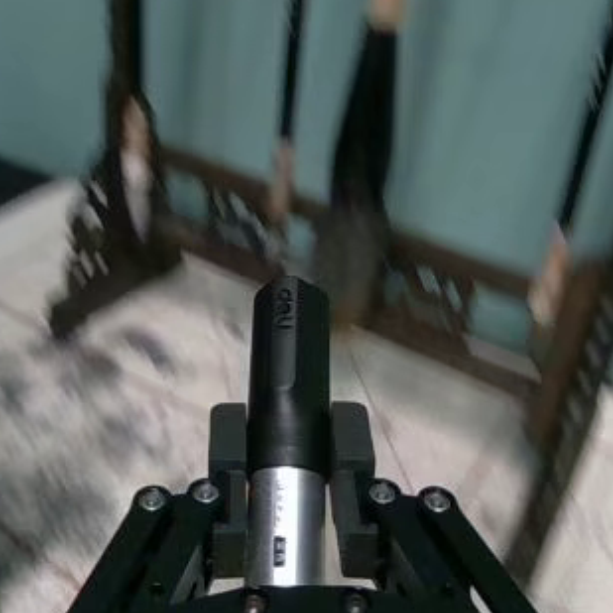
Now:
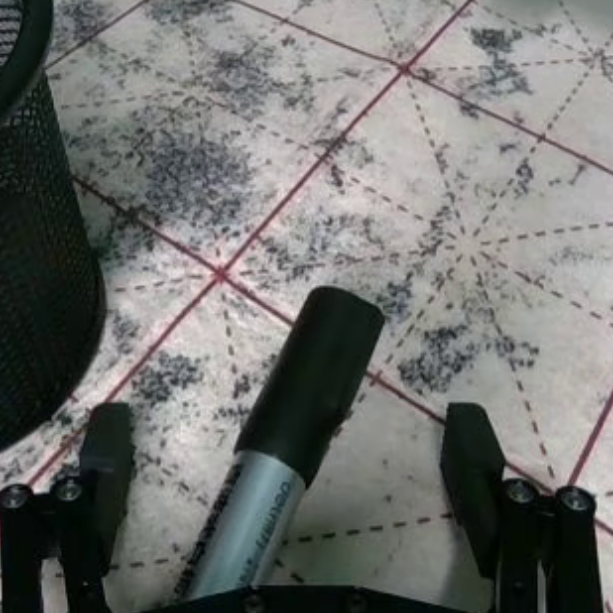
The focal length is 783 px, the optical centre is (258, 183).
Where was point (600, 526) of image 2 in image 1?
out of view
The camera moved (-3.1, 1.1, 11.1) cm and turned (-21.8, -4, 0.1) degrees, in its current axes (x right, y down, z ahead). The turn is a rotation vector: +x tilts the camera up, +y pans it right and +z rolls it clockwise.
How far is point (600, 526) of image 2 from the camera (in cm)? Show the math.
In image 1: out of view, so can't triangulate
Depth ≈ 17.1 cm
